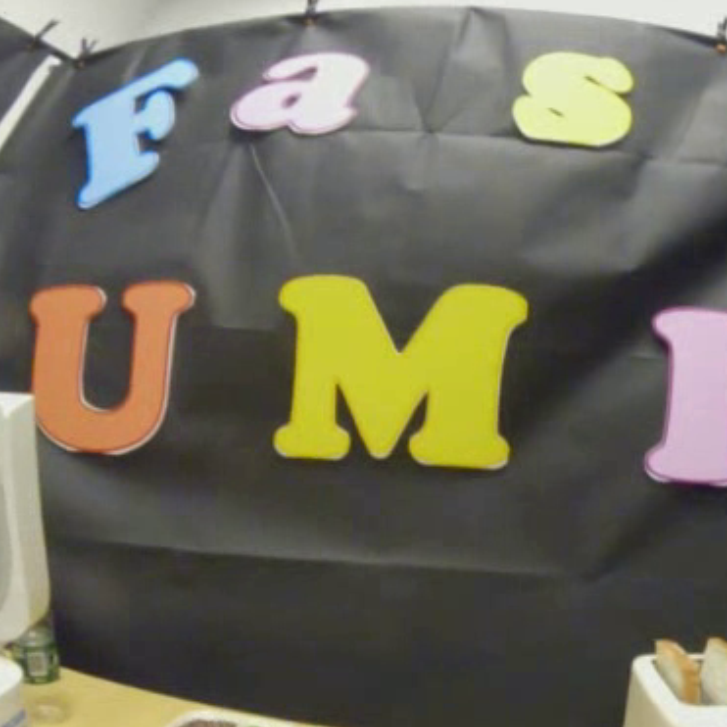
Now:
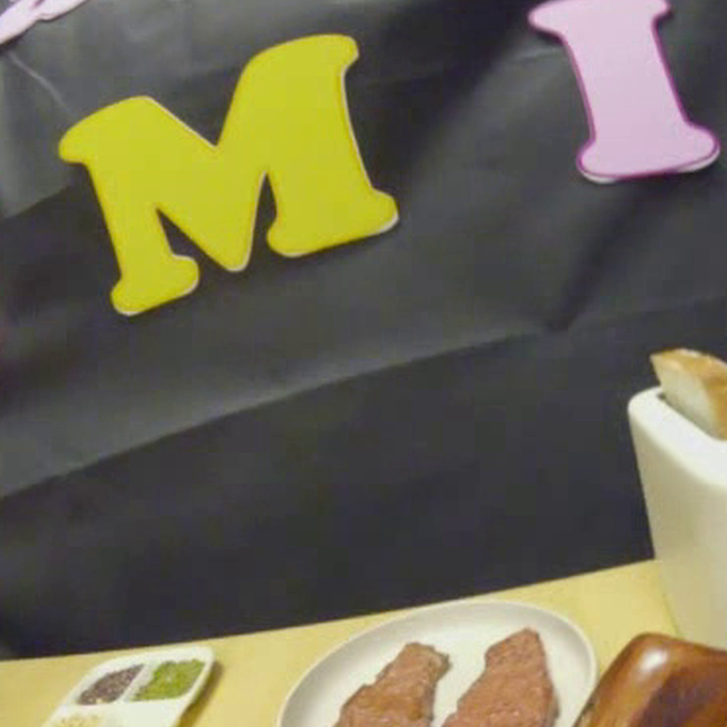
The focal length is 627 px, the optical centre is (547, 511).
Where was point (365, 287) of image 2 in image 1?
[463, 503]
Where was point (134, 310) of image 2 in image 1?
[288, 453]
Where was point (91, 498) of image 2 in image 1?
[190, 577]
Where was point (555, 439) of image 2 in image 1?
[560, 652]
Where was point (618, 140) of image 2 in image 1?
[679, 449]
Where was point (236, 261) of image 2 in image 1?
[379, 450]
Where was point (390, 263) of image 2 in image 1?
[487, 493]
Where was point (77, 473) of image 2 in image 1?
[187, 554]
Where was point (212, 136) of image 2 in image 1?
[399, 342]
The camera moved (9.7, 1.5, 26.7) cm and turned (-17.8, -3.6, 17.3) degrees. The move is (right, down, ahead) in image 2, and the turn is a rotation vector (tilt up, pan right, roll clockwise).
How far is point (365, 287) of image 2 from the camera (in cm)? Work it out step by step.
Same point in image 1: (463, 503)
Lens distortion: too large to triangulate
Depth by eye ≈ 61.0 cm
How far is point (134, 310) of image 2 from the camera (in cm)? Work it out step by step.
Same point in image 1: (288, 453)
Lens distortion: too large to triangulate
Depth by eye ≈ 57.3 cm
